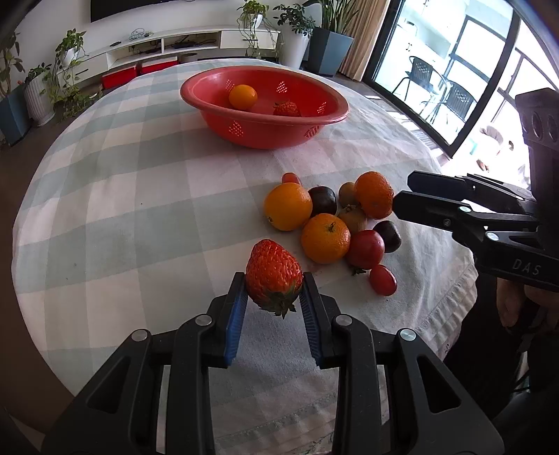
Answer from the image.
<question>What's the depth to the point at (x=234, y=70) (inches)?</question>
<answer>10.0 inches</answer>
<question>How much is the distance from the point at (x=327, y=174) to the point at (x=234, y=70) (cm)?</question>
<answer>20.5 centimetres</answer>
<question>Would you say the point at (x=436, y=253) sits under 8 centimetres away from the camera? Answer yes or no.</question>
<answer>No</answer>
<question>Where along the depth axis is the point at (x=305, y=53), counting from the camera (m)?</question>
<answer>1.794 metres</answer>
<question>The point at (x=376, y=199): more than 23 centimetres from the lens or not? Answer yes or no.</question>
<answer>No</answer>
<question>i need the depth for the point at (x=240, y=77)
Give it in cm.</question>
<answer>26.2 centimetres</answer>
